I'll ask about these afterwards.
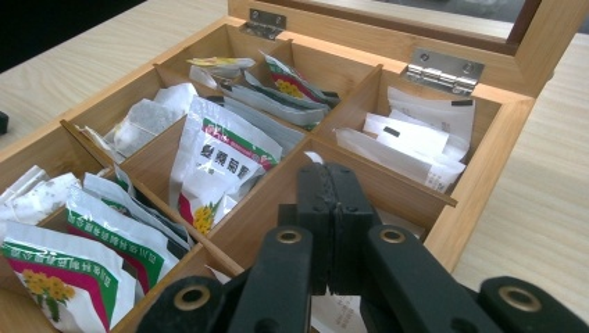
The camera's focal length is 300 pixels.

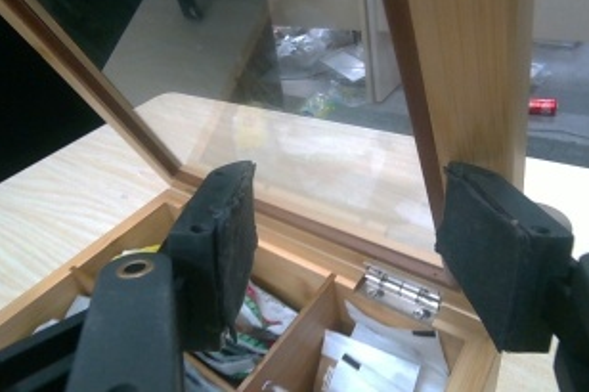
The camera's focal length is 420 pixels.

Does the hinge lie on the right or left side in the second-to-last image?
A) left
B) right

B

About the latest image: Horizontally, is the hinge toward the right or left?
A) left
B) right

B

